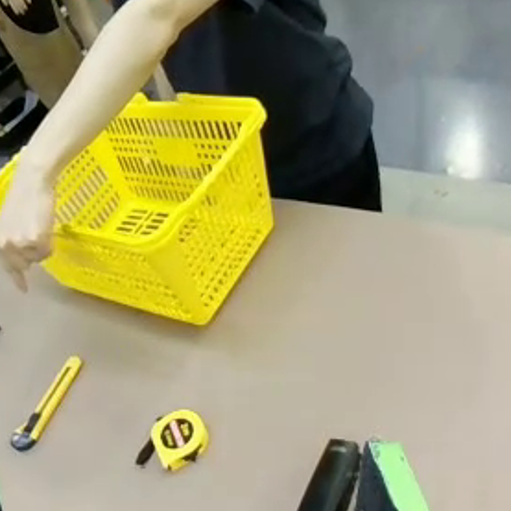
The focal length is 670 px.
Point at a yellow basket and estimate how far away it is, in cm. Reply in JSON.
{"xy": [178, 257], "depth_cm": 72.9}
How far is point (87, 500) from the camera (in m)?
0.712
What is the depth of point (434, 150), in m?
2.294
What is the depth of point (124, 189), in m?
1.058
